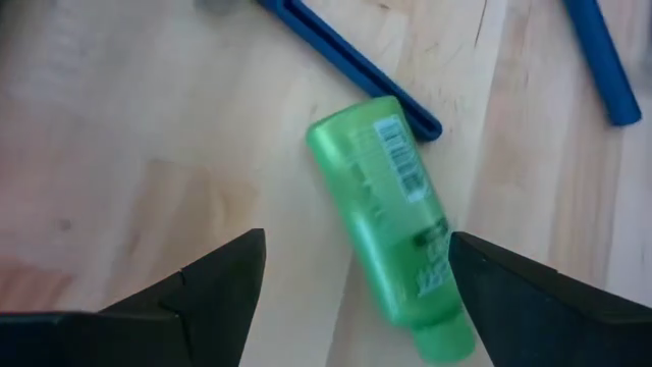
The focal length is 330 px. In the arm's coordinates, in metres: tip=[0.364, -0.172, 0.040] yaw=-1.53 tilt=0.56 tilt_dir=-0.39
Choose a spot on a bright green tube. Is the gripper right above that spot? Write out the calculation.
Bright green tube: pixel (392, 218)
Where the gripper would land: (349, 244)
Gap right in the image ≈ 0.013 m
Gap up in the image ≈ 0.008 m
Image right, in the arm's axes = (cos(yaw), sin(yaw)) = (cos(-1.53), sin(-1.53)) = (0.041, -0.999)
Image up, in the arm's axes = (-sin(yaw), cos(yaw)) = (0.999, 0.041)
Move = gap right × image right + gap up × image up = 0.013 × (0.041, -0.999) + 0.008 × (0.999, 0.041) = (0.009, -0.013) m
Target = tip + move = (0.364, -0.172) + (0.009, -0.013) = (0.373, -0.185) m
Length of the move = √(0.009² + (-0.013)²) = 0.016 m
Lined up (within 0.02 m)? 0.016 < 0.02, so yes
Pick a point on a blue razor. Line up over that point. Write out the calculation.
Blue razor: pixel (346, 63)
Where the gripper would land: (349, 244)
Gap right in the image ≈ 0.003 m
Gap up in the image ≈ 0.074 m
Image right, in the arm's axes = (cos(yaw), sin(yaw)) = (cos(-1.53), sin(-1.53)) = (0.041, -0.999)
Image up, in the arm's axes = (-sin(yaw), cos(yaw)) = (0.999, 0.041)
Move = gap right × image right + gap up × image up = 0.003 × (0.041, -0.999) + 0.074 × (0.999, 0.041) = (0.074, 0.000) m
Target = tip + move = (0.364, -0.172) + (0.074, 0.000) = (0.438, -0.172) m
Length of the move = √(0.074² + 0.000²) = 0.074 m
Already lined up (within 0.02 m)? 0.074 ≥ 0.02, so no
